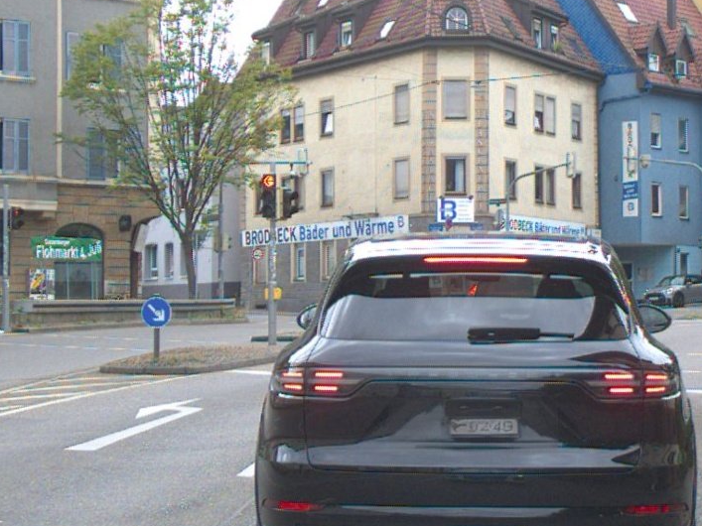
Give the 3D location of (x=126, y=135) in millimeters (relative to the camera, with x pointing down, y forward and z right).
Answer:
(-4106, 54929, -7578)

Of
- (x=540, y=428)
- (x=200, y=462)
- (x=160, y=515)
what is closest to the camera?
(x=540, y=428)

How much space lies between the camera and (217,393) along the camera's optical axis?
18.8m

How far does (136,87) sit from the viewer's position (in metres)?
54.1

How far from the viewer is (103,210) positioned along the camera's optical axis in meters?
58.6

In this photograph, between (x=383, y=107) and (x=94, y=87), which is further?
(x=383, y=107)

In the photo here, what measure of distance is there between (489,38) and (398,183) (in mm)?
7448

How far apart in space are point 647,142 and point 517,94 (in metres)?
9.43

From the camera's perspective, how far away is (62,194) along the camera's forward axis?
2269 inches

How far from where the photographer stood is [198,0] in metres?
51.3

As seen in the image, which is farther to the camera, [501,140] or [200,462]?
[501,140]

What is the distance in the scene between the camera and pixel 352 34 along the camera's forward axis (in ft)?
247

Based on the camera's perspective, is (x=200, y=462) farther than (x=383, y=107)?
No

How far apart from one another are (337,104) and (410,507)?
2748 inches

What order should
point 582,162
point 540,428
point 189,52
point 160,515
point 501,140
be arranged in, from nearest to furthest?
point 540,428 → point 160,515 → point 189,52 → point 501,140 → point 582,162

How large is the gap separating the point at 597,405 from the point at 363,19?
69.6 meters

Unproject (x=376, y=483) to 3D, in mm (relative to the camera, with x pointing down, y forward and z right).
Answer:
(849, 6464, 107)

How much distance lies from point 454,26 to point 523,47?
3.89 metres

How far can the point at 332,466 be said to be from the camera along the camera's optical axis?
675 centimetres

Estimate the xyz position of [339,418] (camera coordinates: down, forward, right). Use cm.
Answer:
(62, 666, -5)

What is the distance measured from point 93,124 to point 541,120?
963 inches

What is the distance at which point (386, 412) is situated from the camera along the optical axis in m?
6.57

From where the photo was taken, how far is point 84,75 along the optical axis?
53.0 meters
